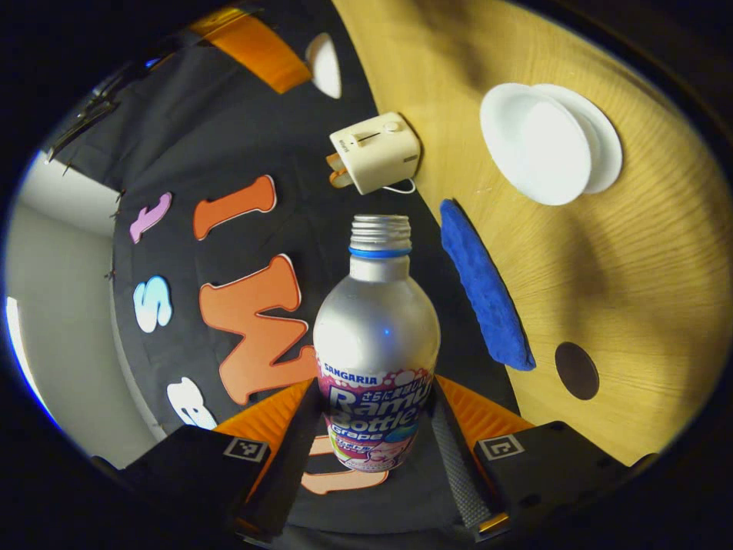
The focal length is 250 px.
I need to know if the spot at pixel (467, 128) is closer than 20 inches to the camera. -> Yep
What distance is there between the spot at pixel (170, 323) and the spot at pixel (467, 128)? -> 35.9 inches or so.
Let me know the depth of the spot at pixel (472, 121). -> I'd say 8.7 inches.
How far away from the viewer does the spot at pixel (306, 255) sit? -> Somewhere near 23.2 inches.
So how far away from us is the spot at pixel (358, 115) in this picture? -> Estimated at 22.0 inches.
Give me the depth of the spot at pixel (192, 395). -> About 20.5 inches from the camera.
How far does the spot at pixel (170, 323) lie from the point of view of this shot? -> It's roughly 23.2 inches from the lens.
Calculate the distance from the spot at pixel (257, 271) to the spot at pixel (192, 395). -> Roughly 19.2 inches.
